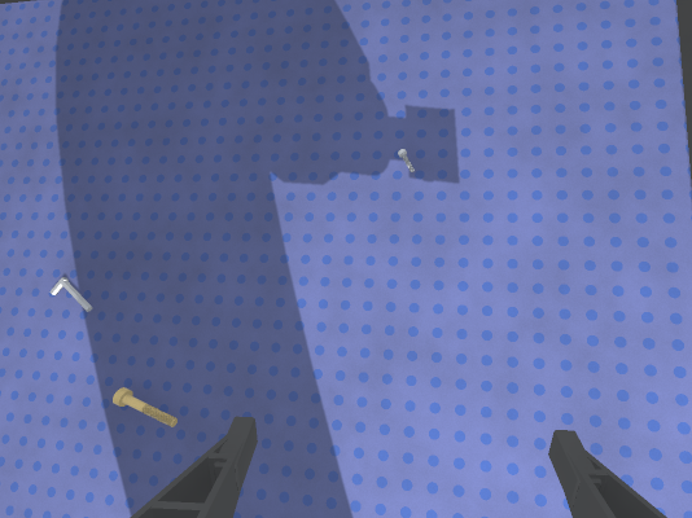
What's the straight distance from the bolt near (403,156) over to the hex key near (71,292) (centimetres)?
25.6
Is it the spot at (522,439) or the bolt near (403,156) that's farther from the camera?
bolt near (403,156)
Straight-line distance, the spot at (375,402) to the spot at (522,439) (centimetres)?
8.8
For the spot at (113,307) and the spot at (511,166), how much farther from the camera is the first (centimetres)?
4.5
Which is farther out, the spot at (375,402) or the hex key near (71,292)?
hex key near (71,292)
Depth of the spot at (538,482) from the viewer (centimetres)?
23.8
